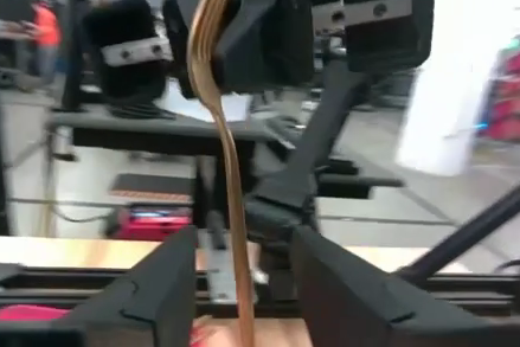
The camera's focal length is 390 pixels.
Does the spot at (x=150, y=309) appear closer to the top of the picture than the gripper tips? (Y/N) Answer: N.
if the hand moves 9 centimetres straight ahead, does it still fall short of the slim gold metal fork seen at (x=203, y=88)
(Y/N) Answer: N.
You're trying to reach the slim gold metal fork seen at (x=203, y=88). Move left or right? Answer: Left.
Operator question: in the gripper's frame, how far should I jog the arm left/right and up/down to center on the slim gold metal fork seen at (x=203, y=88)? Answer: Left by 1.3 centimetres / up by 3.7 centimetres.
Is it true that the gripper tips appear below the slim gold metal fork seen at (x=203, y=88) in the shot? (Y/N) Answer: Y.
